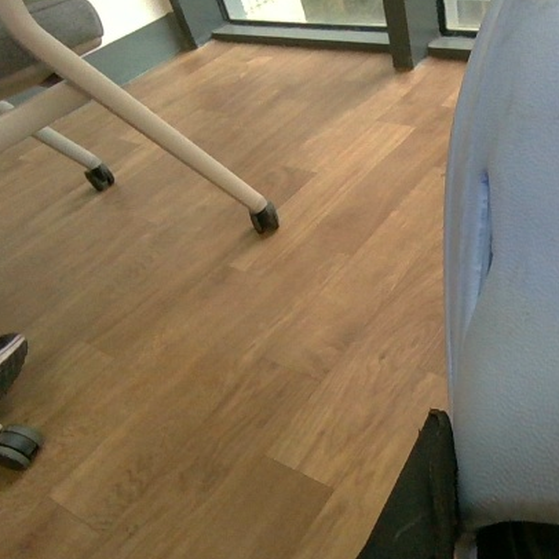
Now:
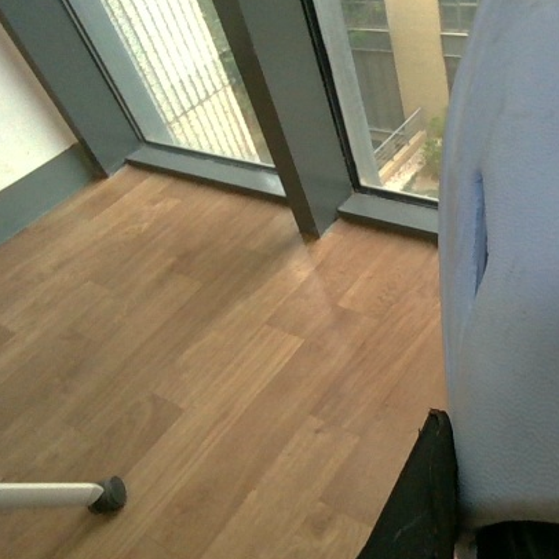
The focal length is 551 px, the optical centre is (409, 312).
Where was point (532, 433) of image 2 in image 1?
moved
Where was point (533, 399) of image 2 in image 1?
moved
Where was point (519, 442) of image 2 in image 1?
moved
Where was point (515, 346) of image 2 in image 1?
moved
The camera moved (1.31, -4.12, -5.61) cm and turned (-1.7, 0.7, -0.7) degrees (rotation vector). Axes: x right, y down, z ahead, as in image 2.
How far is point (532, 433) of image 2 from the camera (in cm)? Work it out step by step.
Same point in image 1: it moved, so can't triangulate
Depth by eye ≈ 7.0 cm
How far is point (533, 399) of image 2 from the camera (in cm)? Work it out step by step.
Same point in image 1: it moved, so can't triangulate
Depth by eye ≈ 7.1 cm
